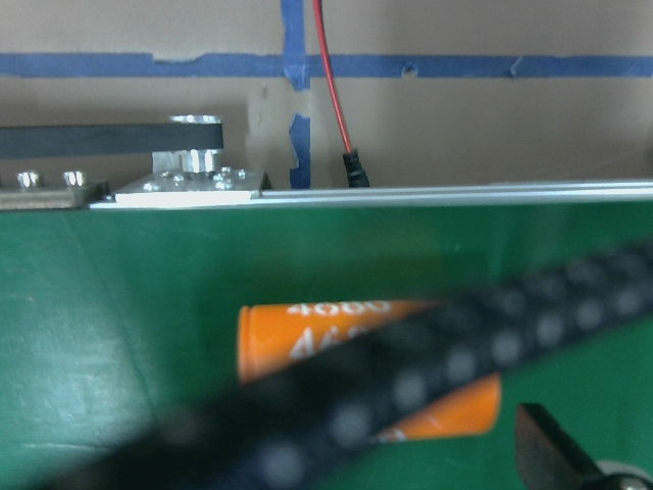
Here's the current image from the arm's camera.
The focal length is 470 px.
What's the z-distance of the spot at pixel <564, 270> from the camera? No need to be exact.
15 centimeters
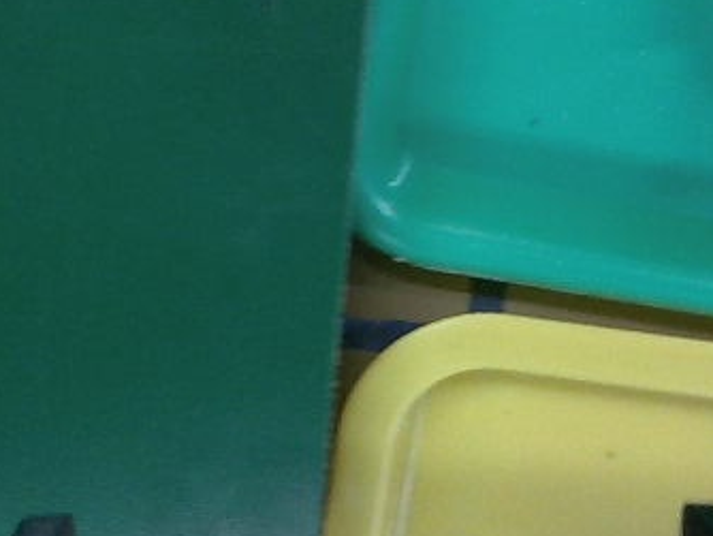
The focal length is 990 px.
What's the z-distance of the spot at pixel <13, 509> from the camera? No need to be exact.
21 centimeters
